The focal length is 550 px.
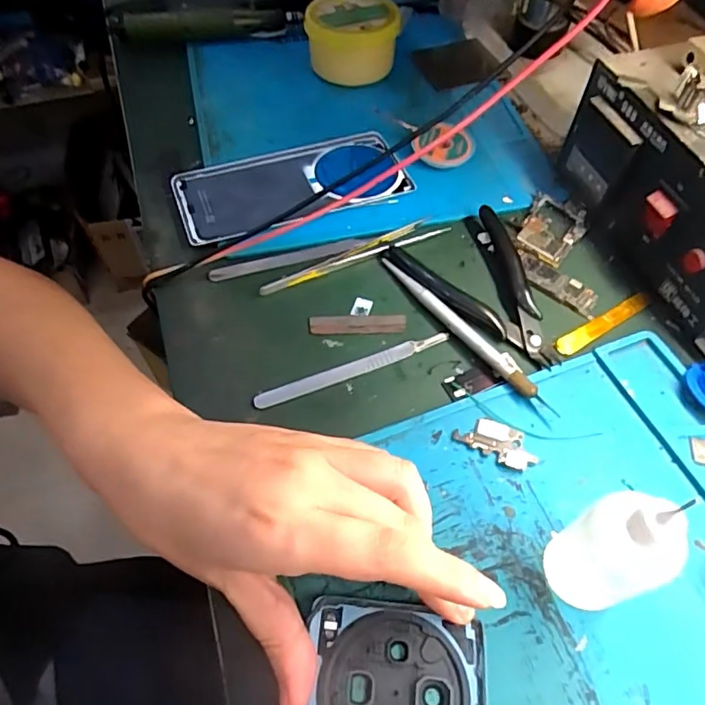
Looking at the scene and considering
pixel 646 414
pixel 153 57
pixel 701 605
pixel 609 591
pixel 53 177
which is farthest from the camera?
pixel 53 177

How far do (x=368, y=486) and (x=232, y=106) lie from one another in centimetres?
35.8

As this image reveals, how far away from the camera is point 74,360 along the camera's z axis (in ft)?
0.938

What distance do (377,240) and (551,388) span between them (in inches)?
5.80

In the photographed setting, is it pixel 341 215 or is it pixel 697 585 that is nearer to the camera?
pixel 697 585

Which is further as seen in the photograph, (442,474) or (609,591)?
(442,474)

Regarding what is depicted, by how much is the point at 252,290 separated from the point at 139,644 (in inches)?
12.28

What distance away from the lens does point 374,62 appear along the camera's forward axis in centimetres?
45.7

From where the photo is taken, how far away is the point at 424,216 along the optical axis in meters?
0.383

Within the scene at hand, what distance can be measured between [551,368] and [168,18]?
450 millimetres

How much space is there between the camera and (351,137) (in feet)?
1.379

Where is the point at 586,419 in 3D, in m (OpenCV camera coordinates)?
(0.126, 0.036, 0.294)

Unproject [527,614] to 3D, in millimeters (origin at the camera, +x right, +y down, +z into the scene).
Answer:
(77, 116, 238)

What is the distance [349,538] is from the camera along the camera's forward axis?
199mm

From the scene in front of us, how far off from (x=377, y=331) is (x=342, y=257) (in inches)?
2.46

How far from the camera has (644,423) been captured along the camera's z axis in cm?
29.1

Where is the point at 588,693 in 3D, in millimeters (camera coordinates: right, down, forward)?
(98, 141, 222)

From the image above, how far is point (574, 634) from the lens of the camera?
0.234 metres

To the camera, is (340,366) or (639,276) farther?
(639,276)

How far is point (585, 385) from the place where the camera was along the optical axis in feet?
1.005

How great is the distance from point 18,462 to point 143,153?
100.8cm

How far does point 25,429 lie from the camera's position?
3.853 ft

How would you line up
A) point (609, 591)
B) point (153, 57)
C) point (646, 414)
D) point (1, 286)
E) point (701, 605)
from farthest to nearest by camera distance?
1. point (153, 57)
2. point (1, 286)
3. point (646, 414)
4. point (701, 605)
5. point (609, 591)
